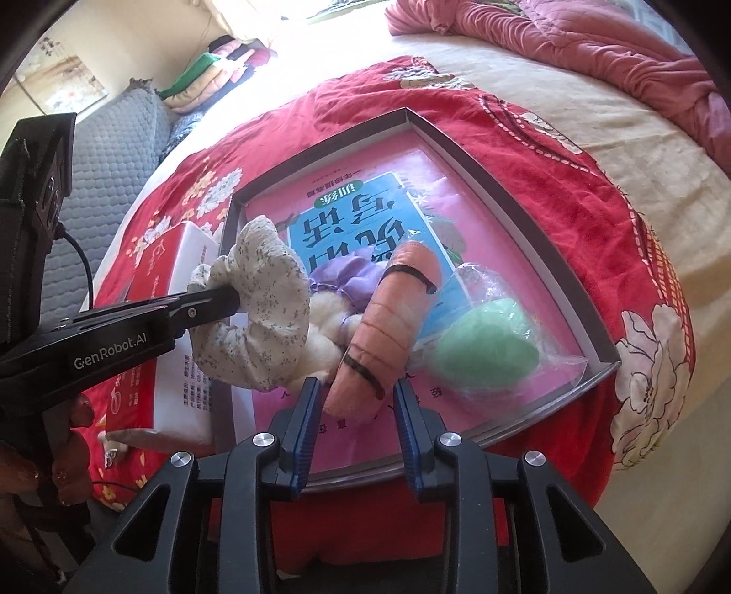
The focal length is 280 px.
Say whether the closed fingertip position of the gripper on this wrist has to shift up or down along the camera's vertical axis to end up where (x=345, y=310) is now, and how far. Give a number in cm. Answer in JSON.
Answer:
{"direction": "up", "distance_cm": 3.8}

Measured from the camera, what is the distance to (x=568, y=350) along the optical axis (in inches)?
4.93

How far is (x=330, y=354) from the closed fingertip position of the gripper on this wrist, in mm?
25

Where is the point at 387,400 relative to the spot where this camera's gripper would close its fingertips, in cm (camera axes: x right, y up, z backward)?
(1.4, -1.3, -2.4)

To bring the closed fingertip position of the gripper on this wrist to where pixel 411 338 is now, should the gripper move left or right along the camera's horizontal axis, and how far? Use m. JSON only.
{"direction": "right", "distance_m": 0.024}

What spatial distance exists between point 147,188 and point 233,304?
43.16 inches

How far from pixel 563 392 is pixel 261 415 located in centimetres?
18.9

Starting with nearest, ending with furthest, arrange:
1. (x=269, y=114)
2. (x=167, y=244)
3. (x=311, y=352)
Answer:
(x=311, y=352) → (x=167, y=244) → (x=269, y=114)

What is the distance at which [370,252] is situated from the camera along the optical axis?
0.206 m

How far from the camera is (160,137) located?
1.054m

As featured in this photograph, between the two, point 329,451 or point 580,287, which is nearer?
point 580,287

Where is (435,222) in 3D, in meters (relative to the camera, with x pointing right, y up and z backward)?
(0.056, 0.067, -0.197)

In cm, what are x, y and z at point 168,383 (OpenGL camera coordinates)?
(-11.5, -4.2, -13.8)

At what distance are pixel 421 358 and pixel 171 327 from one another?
0.128 m

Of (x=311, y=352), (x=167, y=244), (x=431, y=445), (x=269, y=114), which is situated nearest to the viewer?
(x=431, y=445)

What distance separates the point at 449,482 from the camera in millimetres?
64

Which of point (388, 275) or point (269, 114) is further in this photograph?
point (269, 114)

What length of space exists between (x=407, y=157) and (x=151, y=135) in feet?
5.351

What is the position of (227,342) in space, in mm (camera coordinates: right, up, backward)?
(-73, -16, -142)

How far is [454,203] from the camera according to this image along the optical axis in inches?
7.83

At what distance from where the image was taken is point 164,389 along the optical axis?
0.133m

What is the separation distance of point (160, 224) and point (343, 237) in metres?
0.525

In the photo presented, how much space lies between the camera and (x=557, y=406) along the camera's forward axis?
0.094 m

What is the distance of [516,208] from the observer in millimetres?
148

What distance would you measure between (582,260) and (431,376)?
12.4 cm

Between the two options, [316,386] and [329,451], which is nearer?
[316,386]

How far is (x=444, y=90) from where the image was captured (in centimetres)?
25.9
